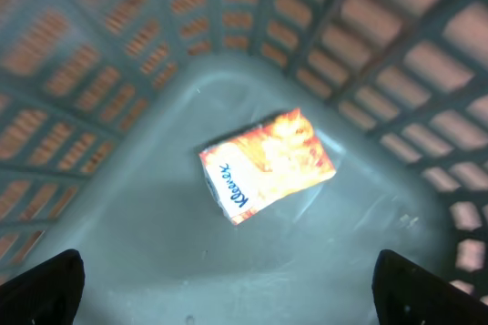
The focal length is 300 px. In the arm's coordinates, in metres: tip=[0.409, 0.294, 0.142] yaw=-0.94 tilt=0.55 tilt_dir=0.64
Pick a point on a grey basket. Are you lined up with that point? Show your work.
Grey basket: at (55, 68)
Where the gripper would land: (223, 223)
Gap right in the image ≈ -0.073 m
Gap up in the image ≈ 0.076 m
Image right, in the arm's axes = (cos(yaw), sin(yaw)) = (cos(-0.94), sin(-0.94)) = (0.590, -0.808)
Image up, in the arm's axes = (-sin(yaw), cos(yaw)) = (0.808, 0.590)
Move = gap right × image right + gap up × image up = -0.073 × (0.590, -0.808) + 0.076 × (0.808, 0.590) = (0.018, 0.104) m
Goal = tip + move = (0.409, 0.294) + (0.018, 0.104) = (0.427, 0.398) m
Distance to move = √(0.018² + 0.104²) = 0.106 m
Lined up (within 0.02 m)? 0.106 ≥ 0.02, so no
